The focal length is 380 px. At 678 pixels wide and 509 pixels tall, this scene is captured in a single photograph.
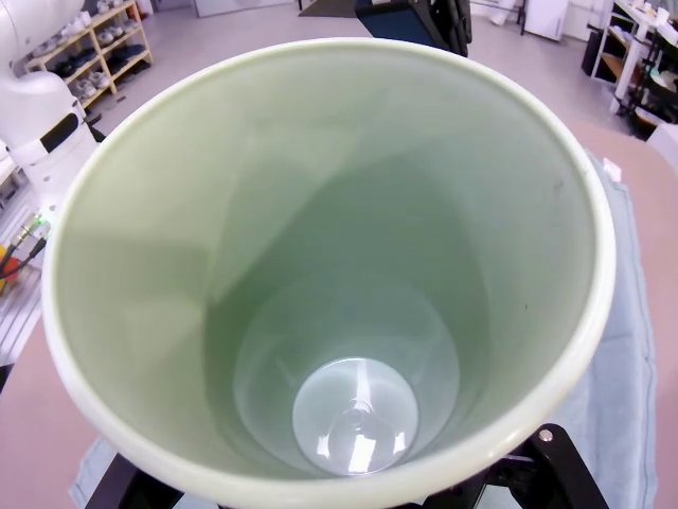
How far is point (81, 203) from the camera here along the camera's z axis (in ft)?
0.263

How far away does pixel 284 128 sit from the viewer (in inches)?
4.60

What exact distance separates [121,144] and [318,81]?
61mm

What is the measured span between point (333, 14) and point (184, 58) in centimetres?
132.8

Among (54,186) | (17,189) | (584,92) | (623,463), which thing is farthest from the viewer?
(584,92)

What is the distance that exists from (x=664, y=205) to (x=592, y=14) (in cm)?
354.2

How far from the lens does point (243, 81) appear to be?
10.4 cm

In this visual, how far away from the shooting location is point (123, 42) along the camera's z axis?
237.8cm

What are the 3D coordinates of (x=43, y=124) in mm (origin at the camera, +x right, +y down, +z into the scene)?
(-350, -162, 329)

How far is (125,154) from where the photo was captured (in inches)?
3.56

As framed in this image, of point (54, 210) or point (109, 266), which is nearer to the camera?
point (109, 266)

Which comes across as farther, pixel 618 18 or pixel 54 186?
pixel 618 18

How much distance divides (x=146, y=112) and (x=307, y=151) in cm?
5.3

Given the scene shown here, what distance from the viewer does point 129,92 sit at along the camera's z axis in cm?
230.1

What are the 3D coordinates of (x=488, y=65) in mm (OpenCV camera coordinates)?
(974, -1336, 2235)

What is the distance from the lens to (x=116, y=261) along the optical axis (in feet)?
0.295

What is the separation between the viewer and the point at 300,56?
103 mm
